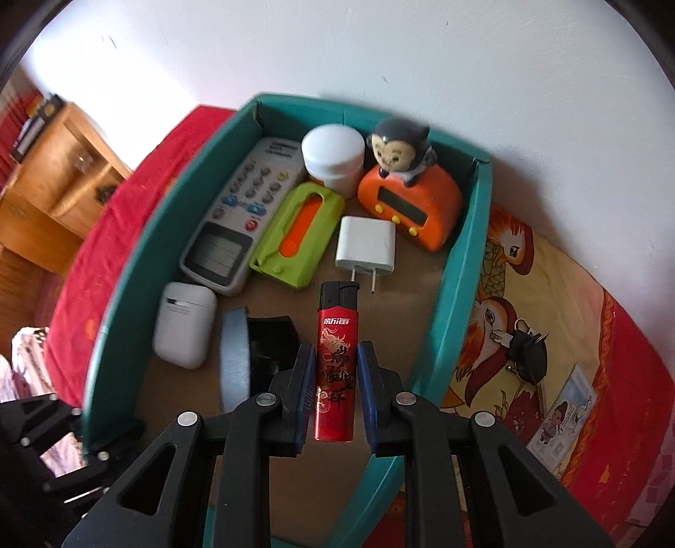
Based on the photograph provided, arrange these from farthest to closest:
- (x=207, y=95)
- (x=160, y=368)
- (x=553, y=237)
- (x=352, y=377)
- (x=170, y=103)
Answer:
(x=170, y=103) → (x=207, y=95) → (x=553, y=237) → (x=160, y=368) → (x=352, y=377)

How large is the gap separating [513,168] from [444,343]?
0.147 metres

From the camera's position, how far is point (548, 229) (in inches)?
6.56

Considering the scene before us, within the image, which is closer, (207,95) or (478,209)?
(478,209)

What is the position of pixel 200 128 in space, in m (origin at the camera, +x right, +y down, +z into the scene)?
(-0.159, -0.178, 0.234)

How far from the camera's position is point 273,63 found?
0.525ft

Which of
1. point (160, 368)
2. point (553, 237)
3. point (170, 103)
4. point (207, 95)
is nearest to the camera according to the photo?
point (160, 368)

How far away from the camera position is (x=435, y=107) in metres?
0.143

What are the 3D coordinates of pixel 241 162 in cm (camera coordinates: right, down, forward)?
(-7.6, -9.6, 18.3)

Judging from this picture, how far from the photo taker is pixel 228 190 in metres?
0.174

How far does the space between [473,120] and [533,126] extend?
0.145ft

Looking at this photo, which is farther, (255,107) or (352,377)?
(255,107)

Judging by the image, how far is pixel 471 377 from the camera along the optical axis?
147 millimetres

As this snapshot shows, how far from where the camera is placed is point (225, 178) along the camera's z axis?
0.174 metres

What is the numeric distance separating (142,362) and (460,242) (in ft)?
0.749

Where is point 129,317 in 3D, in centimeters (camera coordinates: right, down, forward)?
(-13.4, 2.3, 12.8)

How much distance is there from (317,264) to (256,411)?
4.23 inches

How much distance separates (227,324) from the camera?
0.121 metres

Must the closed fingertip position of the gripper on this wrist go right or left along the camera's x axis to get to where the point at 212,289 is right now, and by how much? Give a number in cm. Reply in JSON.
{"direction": "left", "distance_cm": 8.1}

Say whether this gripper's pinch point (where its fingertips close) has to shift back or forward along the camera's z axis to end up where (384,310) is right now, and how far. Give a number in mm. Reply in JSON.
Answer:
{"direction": "forward", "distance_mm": 30}

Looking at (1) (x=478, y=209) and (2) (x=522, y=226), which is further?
(2) (x=522, y=226)

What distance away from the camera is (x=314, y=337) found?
15.4cm

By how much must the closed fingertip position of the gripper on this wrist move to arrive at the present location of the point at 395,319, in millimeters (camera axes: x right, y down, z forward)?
(36, -13, 28)

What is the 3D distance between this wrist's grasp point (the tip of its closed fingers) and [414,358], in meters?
0.051

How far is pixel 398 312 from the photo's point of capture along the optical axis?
15.9cm

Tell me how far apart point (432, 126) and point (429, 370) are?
166mm

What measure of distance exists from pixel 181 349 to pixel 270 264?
0.254ft
